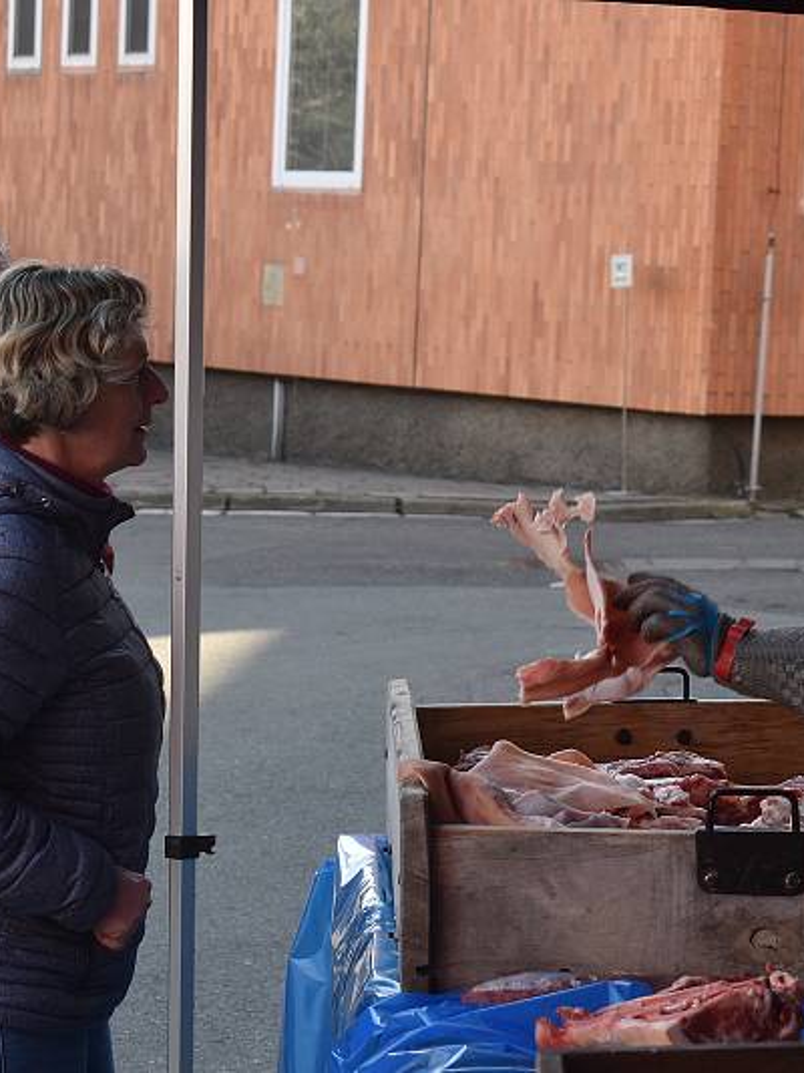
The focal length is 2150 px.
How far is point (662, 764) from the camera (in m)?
3.77
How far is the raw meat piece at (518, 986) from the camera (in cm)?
294.1
